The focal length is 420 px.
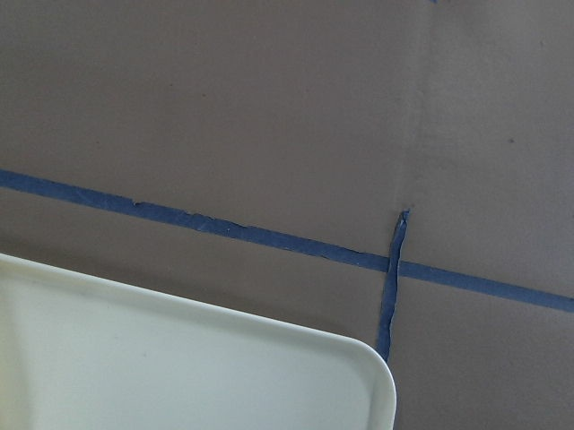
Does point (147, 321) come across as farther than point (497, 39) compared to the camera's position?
No

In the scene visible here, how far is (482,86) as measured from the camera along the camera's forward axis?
0.312 meters

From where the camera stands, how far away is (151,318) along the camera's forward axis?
0.775 feet

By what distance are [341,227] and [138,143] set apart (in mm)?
137

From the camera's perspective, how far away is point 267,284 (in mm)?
254

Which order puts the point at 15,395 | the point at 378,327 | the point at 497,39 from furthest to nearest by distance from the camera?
the point at 497,39, the point at 378,327, the point at 15,395

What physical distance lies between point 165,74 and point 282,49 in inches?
3.18

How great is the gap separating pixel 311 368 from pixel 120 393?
10.7 cm

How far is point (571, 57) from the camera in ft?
1.096

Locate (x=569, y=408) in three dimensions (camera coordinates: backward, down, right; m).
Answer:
(-0.278, 0.129, 0.190)

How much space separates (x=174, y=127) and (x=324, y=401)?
0.622 feet

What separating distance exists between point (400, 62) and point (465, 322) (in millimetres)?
187

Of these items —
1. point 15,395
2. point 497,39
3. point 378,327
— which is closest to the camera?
point 15,395

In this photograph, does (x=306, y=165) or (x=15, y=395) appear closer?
(x=15, y=395)

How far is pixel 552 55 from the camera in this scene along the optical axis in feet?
1.084

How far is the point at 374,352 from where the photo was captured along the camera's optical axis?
0.248 meters

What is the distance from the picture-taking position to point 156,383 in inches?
9.08

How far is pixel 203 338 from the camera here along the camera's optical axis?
239mm

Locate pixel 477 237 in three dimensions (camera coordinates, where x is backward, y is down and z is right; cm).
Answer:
(-28.8, 1.4, 13.1)

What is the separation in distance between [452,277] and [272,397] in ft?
0.462

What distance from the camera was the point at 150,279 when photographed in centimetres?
24.2

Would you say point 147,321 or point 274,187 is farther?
point 274,187

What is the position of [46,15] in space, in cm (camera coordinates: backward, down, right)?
(-25.9, -12.6, -15.1)
